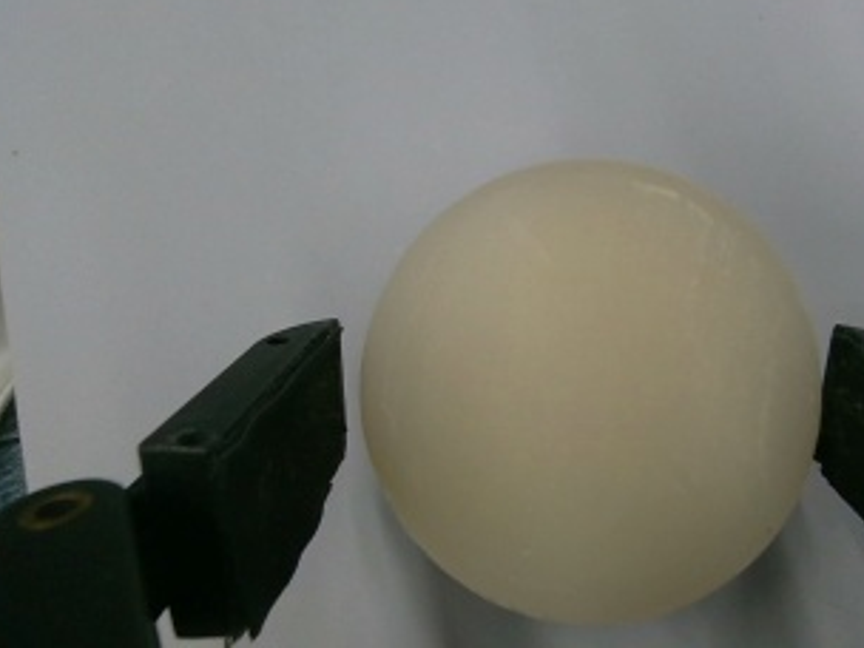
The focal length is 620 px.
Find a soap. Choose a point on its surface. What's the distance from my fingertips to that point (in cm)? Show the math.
Where the fingertips would meet: at (567, 354), depth ≈ 11.2 cm
Soap: at (589, 393), depth ≈ 8.0 cm
Ahead = object depth - fingertip depth = 8.0 - 11.2 = -3.2 cm
Right of the fingertips ≈ 0.0 cm
Down from the fingertips ≈ 0.3 cm
Total distance = √(ahead² + right² + down²) = √((-3.2)² + 0.0² + 0.3²) = 3.2 cm
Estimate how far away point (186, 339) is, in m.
0.120
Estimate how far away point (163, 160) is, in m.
0.127
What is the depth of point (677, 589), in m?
0.081
